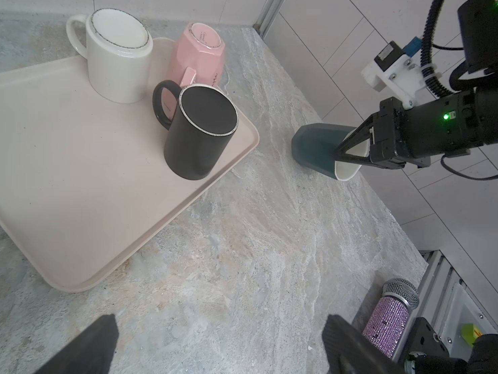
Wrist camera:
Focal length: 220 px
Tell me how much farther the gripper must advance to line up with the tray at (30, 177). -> 172 millimetres.
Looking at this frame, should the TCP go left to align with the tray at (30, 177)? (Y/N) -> Y.
